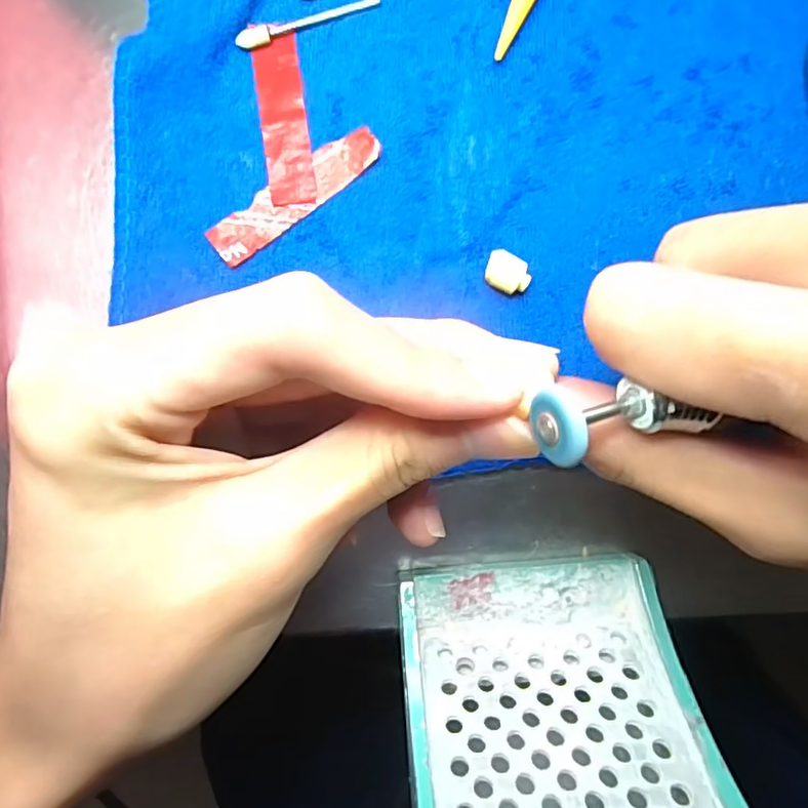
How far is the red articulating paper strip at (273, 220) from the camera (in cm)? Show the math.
Opposite edges: (217, 252), (374, 135)
Real size ≈ 6.0 cm
Size in the image = √((374 − 217)² + (252 − 135)²) = 196 px
Focal length ≈ 580 px
Depth = focal length × real size ÷ size in the image = 580 × 6.0 ÷ 196 = 17.8 cm
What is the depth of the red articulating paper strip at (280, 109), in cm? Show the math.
Opposite edges: (272, 38), (295, 204)
Real size ≈ 5.2 cm
Size in the image = √((295 − 272)² + (204 − 38)²) = 168 px
Depth = focal length × real size ÷ size in the image = 580 × 5.2 ÷ 168 = 18.0 cm
